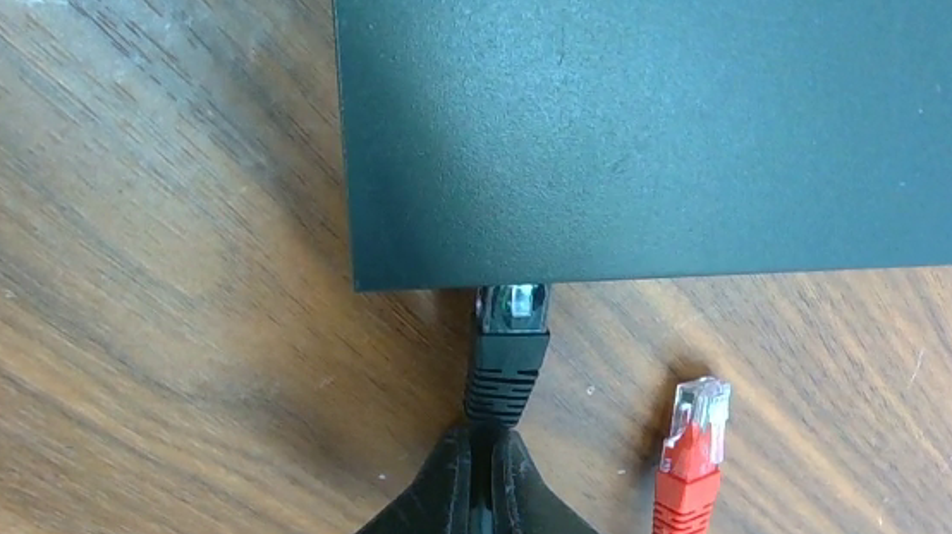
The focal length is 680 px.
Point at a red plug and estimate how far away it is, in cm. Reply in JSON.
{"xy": [688, 478], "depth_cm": 14.8}
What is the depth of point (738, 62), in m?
0.09
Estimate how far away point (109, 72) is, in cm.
10.2
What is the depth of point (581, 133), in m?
0.10
